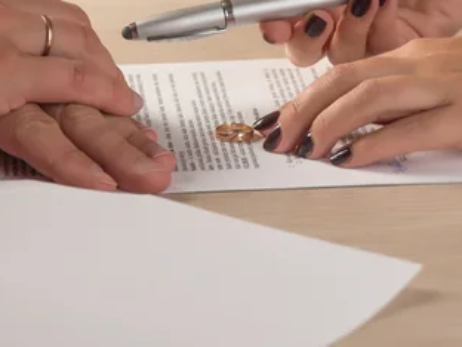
> Depth reading at the printed document at <194, 135>? Measure in centimeters. Tell me briefly.
Depth: 79.5 cm.
> camera to the silver pen at <237, 14> distance pls
Measure in centimeters. Answer in a sentence.
The depth is 85.8 cm.
> Estimate the physical length of the pen clip at <187, 36> from the picture. Measure in centimeters. Tell me briefly.
3.8 cm, roughly.
> How far off is the pen clip at <187, 36> from whoever took this picture? Measure in centimeters. Tell me briefly.
Depth: 85.9 cm.
